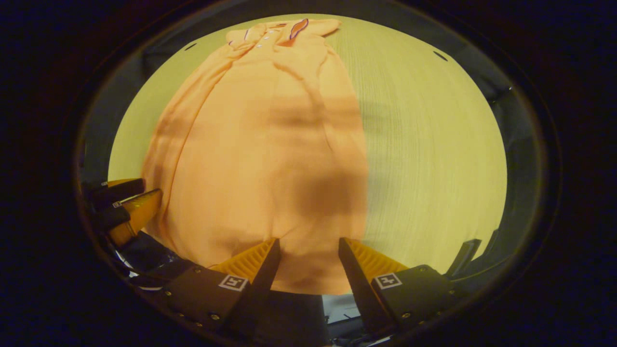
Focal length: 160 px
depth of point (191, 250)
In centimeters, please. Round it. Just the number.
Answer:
12
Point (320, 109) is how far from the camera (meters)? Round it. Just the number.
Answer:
0.13
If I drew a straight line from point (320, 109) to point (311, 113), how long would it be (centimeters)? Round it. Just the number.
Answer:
1
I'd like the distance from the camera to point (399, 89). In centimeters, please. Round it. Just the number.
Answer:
14
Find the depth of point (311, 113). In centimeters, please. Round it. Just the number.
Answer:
13
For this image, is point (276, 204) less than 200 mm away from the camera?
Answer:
yep
